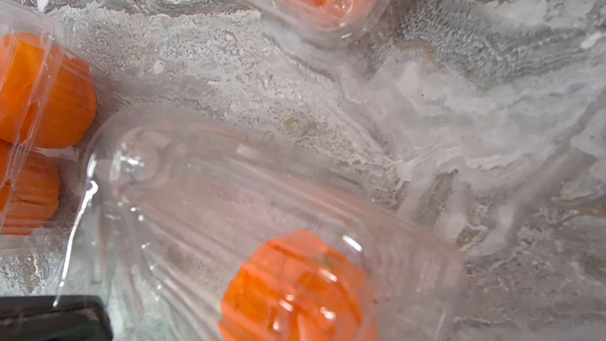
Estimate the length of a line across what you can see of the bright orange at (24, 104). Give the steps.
True span ≈ 6.6 cm
Edge pixels: (7, 141), (55, 43)
Span in the image = sqrt((55 - 7)^2 + (141 - 43)^2) = 109 px
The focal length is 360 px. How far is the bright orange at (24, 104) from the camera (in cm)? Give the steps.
Distance = focal length * true span / span in the image = 360 * 6.6 / 109 = 21.8 cm
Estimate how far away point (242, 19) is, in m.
0.235
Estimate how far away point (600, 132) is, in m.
0.148
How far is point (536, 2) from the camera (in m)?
0.162
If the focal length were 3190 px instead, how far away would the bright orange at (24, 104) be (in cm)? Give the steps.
Distance = focal length * true span / span in the image = 3190 * 6.6 / 109 = 193.2 cm
